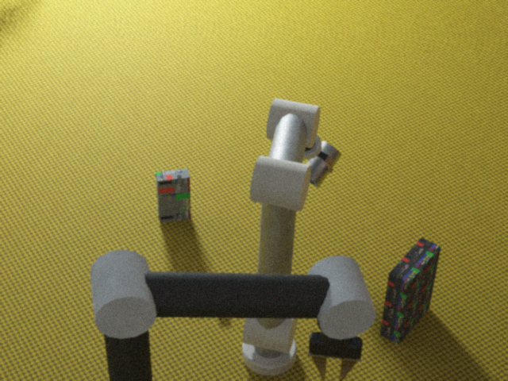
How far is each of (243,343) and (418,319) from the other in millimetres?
469

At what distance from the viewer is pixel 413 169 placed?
3.206 m

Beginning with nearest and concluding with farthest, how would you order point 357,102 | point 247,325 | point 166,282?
point 166,282 → point 247,325 → point 357,102

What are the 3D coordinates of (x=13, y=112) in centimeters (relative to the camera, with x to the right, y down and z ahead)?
(-77.3, -25.1, 338.2)

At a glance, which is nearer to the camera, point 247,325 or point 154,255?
point 247,325

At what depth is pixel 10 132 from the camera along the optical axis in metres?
3.303

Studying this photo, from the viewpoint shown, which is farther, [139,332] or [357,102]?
[357,102]

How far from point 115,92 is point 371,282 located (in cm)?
114.7

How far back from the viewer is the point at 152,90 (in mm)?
3483

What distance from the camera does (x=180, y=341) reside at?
2.680 meters

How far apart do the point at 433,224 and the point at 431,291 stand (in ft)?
1.128

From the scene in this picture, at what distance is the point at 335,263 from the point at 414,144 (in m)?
1.415

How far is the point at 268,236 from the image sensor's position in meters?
2.368

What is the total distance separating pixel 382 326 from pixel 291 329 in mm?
275

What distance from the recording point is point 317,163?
9.320ft

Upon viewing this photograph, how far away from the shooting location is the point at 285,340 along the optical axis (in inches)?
99.43

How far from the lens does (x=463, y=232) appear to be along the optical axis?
3.000 metres

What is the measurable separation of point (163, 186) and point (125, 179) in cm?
26.1

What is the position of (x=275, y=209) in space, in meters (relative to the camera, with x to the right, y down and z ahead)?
(0.048, 0.043, 2.317)

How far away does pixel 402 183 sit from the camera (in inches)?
124.24

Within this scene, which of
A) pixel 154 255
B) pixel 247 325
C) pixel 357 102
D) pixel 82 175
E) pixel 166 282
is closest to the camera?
pixel 166 282

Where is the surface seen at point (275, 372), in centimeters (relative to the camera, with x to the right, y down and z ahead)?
(5.4, 44.8, 259.4)
